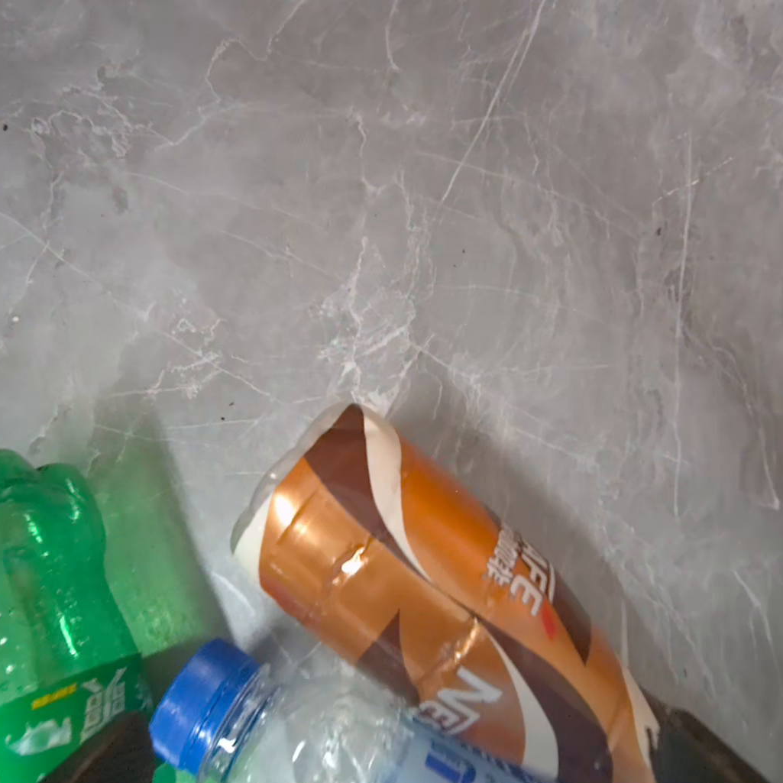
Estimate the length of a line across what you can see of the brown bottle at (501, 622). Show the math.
Actual span ≈ 5.2 cm
Edge pixels: (421, 718), (552, 564)
Span in the image = √((552 - 421)² + (718 - 564)²) = 202 px
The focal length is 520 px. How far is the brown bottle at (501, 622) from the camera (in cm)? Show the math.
Depth = focal length · actual span / span in the image = 520 · 5.2 / 202 = 13.4 cm
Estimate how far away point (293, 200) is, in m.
0.220
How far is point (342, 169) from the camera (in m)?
0.222
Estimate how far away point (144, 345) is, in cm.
20.9
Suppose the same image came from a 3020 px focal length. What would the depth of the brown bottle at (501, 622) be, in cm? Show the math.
Depth = focal length · actual span / span in the image = 3020 · 5.2 / 202 = 77.7 cm
